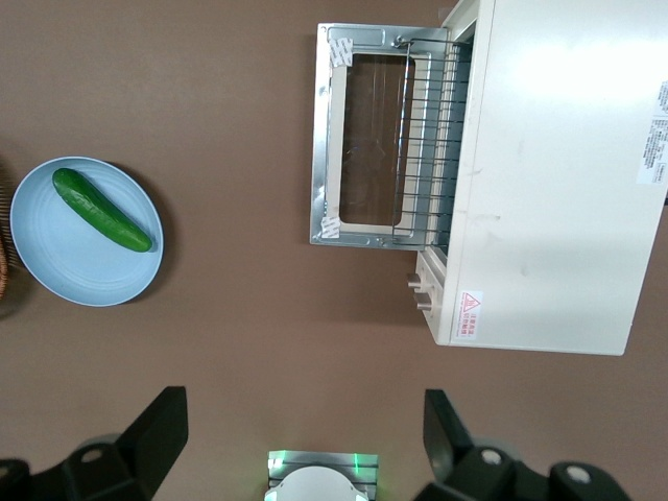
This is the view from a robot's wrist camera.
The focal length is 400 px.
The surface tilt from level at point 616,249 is 1 deg.
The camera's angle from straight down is 15 deg.
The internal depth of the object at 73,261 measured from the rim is 2 cm.
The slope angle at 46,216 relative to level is 12 deg.
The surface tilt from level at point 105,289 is 26 deg.
